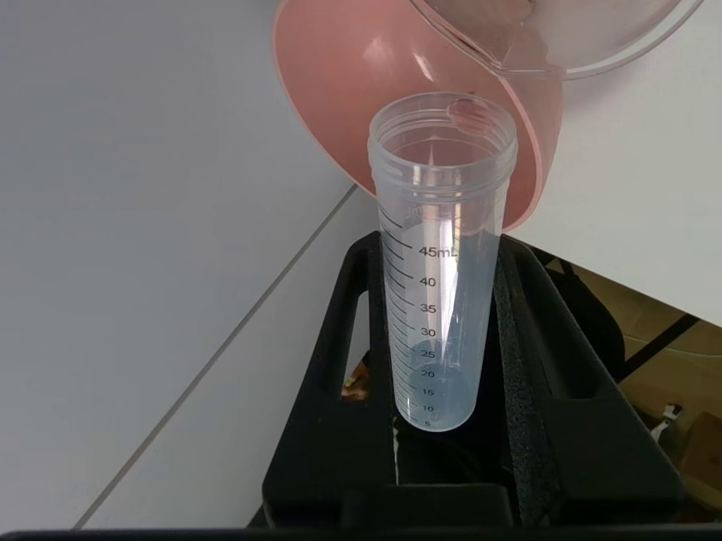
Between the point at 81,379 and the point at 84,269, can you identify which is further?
the point at 81,379

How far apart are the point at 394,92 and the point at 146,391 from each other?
27.4 centimetres

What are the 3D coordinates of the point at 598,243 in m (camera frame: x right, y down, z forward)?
(0.169, -0.019, 0.331)

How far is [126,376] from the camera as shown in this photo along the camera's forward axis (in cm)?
34.7

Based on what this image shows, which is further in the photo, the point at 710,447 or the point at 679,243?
the point at 710,447

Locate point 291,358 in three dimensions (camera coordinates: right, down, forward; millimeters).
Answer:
(-73, 94, 528)

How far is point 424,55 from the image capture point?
0.899 ft

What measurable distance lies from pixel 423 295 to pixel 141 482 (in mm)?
377

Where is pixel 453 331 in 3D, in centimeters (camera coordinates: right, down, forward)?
(2.4, 1.6, 12.3)

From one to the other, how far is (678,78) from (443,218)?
0.582ft

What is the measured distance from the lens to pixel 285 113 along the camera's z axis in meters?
0.36

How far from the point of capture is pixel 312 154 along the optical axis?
40.5 centimetres

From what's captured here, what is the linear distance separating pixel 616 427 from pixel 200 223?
316mm

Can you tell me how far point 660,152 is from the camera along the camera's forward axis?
0.24 metres

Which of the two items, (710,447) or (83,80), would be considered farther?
(710,447)

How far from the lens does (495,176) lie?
0.10 m

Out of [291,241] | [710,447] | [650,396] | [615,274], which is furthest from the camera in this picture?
[650,396]

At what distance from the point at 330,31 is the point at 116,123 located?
0.12 metres

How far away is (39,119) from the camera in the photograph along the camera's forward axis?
0.24 meters

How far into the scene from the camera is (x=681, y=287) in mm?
312

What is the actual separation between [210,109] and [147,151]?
48mm

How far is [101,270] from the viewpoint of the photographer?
300mm

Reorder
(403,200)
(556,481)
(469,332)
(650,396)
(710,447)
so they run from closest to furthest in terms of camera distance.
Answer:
(556,481) < (403,200) < (469,332) < (710,447) < (650,396)
